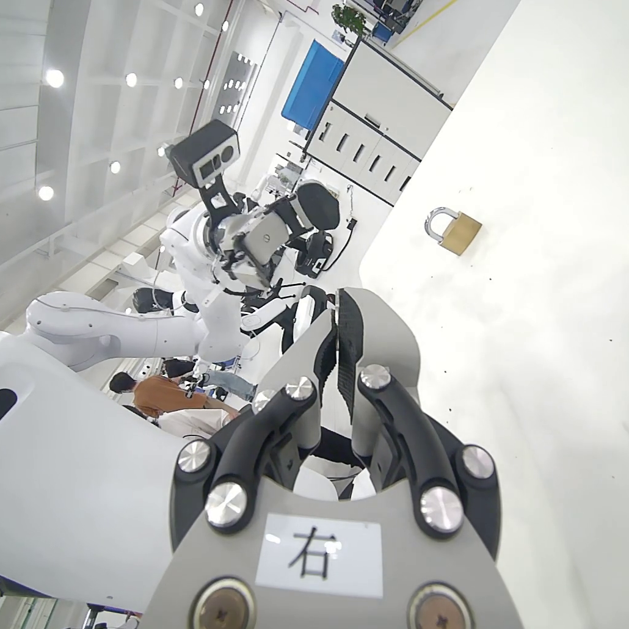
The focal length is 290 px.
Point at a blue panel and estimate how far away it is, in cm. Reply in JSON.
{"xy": [312, 91], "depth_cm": 171.8}
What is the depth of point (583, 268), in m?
0.208
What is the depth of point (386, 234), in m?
0.597
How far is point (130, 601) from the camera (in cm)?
30.2
